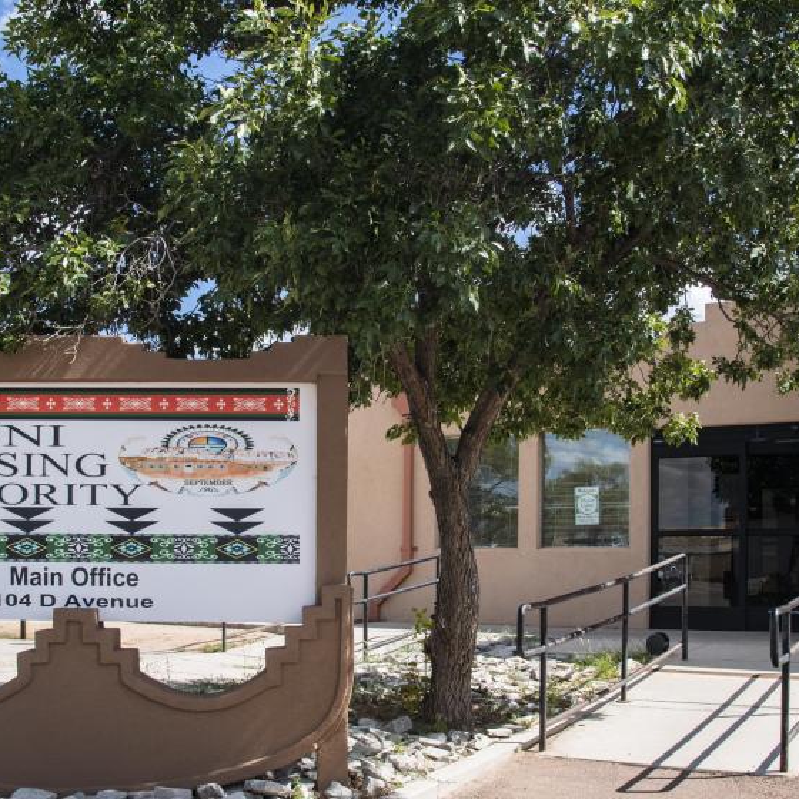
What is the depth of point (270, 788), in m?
7.22
